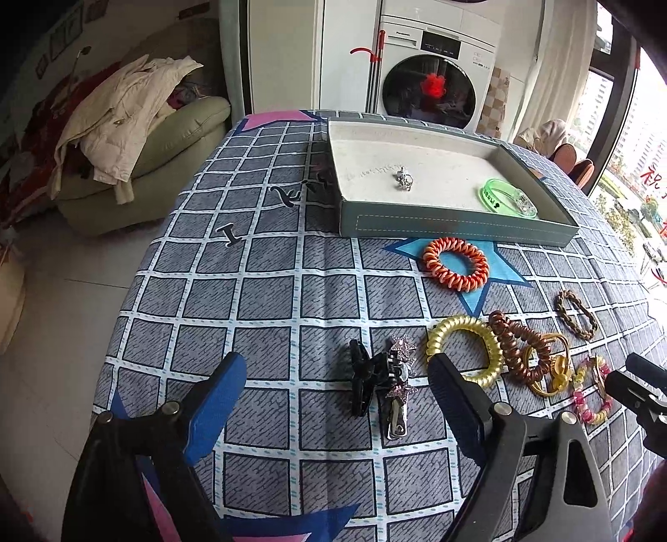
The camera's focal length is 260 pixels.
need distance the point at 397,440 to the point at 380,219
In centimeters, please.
15 cm

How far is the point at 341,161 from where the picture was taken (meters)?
0.28 m

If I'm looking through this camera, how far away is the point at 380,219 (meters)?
0.19 m

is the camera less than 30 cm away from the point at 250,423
yes

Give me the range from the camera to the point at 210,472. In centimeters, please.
10 cm

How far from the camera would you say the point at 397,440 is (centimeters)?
12 cm

